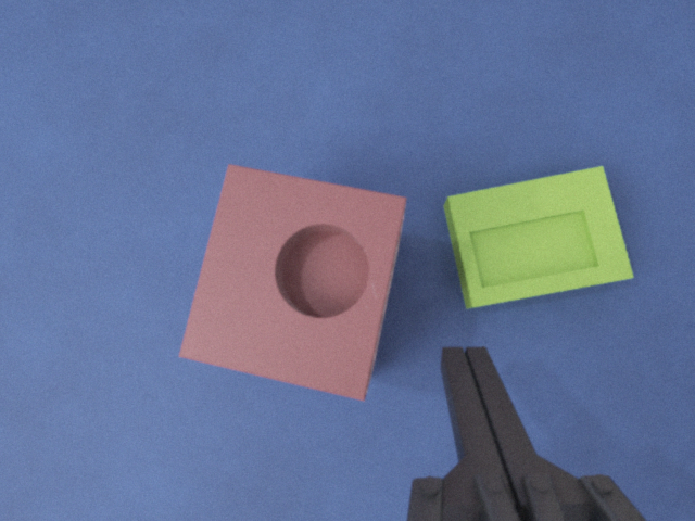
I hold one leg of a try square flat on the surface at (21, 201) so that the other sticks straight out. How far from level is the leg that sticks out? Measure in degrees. 90 degrees
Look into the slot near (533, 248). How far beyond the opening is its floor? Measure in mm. 4 mm
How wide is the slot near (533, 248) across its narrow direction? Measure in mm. 26 mm
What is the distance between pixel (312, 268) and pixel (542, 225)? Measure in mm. 110 mm
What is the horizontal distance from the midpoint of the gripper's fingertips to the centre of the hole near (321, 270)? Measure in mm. 56 mm
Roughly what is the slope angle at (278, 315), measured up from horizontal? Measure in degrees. 0 degrees
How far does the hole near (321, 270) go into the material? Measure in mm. 12 mm
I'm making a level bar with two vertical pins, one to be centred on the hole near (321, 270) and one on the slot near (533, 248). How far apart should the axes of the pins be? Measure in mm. 88 mm
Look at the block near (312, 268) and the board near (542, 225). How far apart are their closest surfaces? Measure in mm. 23 mm
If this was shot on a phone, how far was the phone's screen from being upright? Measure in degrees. 81 degrees
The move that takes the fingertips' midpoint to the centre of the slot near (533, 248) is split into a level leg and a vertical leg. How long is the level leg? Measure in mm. 59 mm
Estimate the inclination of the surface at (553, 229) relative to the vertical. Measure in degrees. 90 degrees
